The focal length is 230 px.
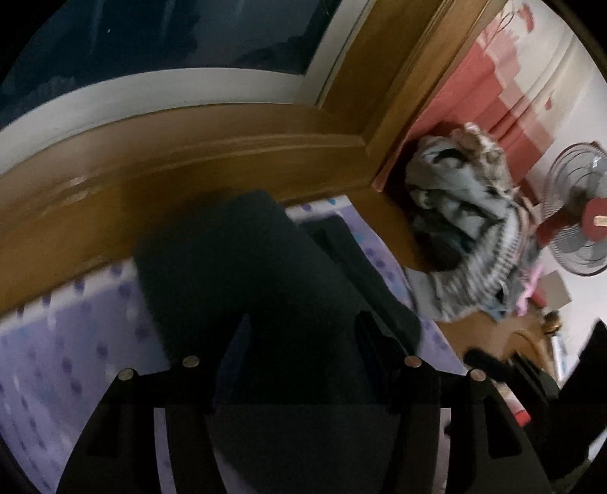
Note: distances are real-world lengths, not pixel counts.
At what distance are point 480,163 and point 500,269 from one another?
0.151m

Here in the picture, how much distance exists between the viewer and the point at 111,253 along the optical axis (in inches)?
6.10

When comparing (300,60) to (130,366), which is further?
(300,60)

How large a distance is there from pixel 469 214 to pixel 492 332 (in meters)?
0.238

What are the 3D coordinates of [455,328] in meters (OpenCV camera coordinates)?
(0.222, 0.103, 0.275)

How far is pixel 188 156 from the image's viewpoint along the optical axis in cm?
15.4

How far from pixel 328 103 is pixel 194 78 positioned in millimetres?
198

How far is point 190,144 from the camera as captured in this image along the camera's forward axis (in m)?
0.160

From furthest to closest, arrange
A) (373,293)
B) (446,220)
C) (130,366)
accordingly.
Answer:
(446,220) > (373,293) > (130,366)

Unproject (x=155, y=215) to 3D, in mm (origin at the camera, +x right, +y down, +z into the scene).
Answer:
(-124, -35, 167)

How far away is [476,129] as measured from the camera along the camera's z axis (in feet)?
0.830

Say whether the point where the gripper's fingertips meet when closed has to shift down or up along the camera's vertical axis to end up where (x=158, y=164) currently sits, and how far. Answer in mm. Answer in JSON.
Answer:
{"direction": "up", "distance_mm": 104}

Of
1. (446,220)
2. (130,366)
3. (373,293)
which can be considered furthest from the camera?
(446,220)

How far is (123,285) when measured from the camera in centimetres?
15.2

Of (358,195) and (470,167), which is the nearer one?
(470,167)

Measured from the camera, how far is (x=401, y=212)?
1.266ft

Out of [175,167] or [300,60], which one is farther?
[300,60]

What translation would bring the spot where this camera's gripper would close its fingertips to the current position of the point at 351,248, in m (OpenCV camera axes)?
(0.051, -0.044, 0.103)

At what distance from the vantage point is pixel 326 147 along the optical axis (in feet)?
0.799

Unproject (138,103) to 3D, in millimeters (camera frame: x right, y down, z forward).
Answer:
(-160, -150, 148)

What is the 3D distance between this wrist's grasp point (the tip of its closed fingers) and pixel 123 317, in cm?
14.2

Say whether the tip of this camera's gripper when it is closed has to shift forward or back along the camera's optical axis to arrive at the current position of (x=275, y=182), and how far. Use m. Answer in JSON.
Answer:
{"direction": "forward", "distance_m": 0.110}

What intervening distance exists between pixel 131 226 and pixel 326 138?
0.224 meters

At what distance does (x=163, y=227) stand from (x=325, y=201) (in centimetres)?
19.2

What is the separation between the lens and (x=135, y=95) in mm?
139

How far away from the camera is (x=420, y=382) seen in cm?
6.1

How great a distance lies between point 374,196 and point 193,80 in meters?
0.326
